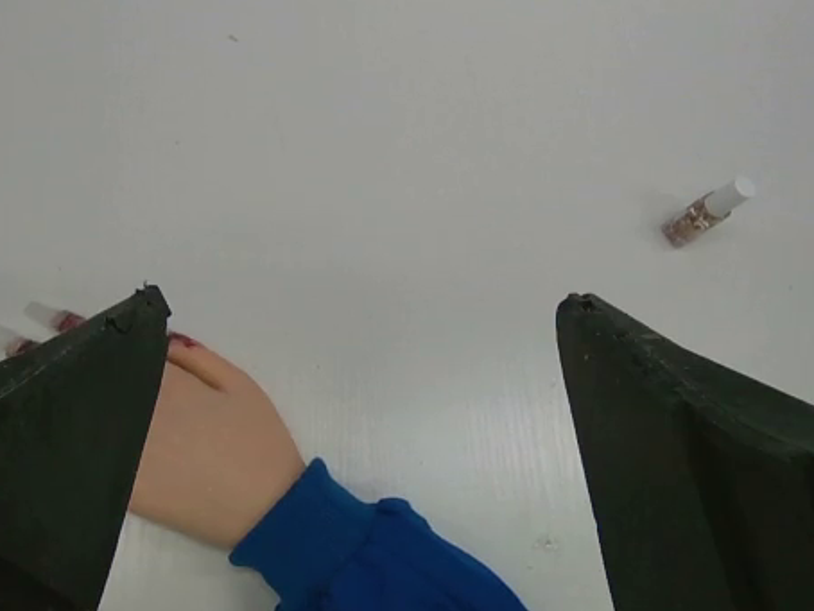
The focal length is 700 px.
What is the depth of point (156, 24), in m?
0.479
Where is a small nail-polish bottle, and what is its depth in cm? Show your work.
Location: (716, 205)
Edges: (667, 239), (750, 183)
Apparent size = √((750 − 667)² + (239 − 183)²) = 100 px
True size ≈ 6.8 cm
Distance from the camera = focal length × true size / apparent size = 700 × 6.8 / 100 = 47.6 cm
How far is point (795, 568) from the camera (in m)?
0.066
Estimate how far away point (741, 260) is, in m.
0.508
